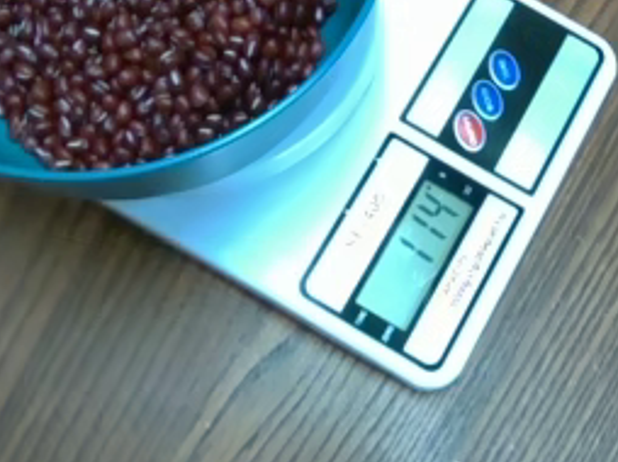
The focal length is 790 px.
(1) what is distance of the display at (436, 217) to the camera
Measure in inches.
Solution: It's about 11.0 in away.
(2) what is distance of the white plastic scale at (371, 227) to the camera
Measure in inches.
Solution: It's about 10.9 in away.
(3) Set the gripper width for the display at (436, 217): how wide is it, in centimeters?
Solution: My estimate is 2.0 cm.
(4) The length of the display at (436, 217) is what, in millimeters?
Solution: close to 50 mm
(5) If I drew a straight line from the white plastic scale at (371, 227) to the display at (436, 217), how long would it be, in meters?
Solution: Straight line: 0.024 m.
